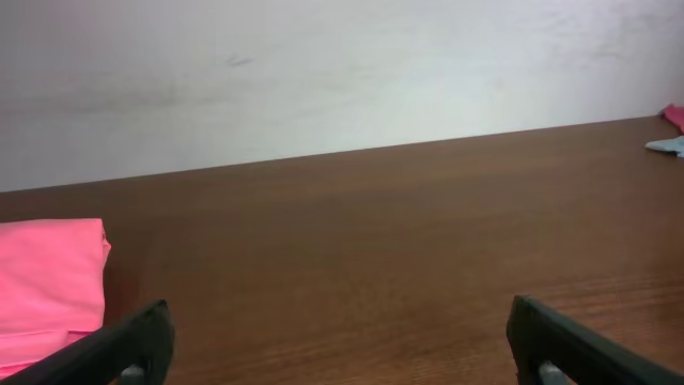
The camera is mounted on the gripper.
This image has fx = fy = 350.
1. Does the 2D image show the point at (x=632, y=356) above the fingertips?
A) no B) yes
A
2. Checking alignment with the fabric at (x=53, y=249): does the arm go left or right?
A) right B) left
B
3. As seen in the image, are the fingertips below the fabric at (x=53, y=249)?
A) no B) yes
B
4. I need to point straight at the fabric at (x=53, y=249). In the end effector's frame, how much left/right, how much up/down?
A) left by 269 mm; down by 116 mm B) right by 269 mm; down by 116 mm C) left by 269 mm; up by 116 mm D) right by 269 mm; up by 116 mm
A
